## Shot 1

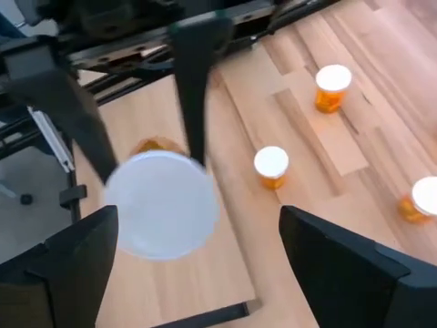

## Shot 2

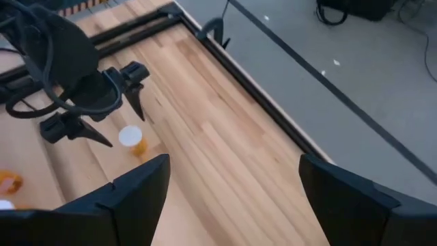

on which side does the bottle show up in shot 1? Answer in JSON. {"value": "right"}
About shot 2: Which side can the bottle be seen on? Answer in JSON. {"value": "left"}
